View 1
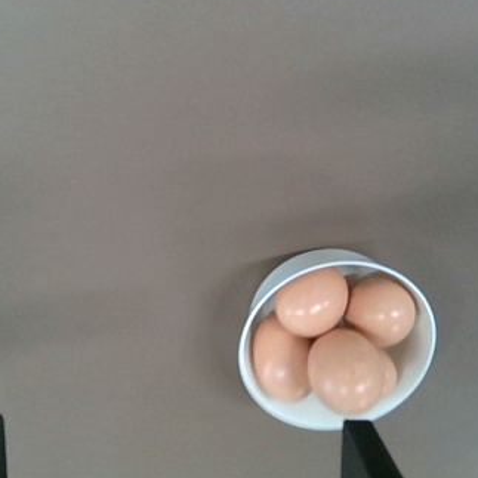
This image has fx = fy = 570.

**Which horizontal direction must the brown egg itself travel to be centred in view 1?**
left

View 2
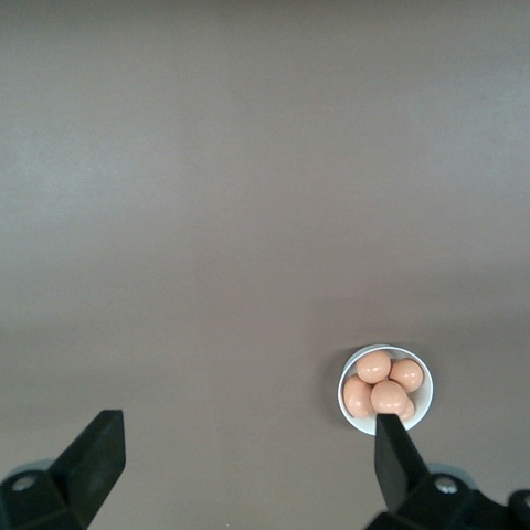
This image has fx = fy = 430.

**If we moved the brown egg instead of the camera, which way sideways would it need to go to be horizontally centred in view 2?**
left

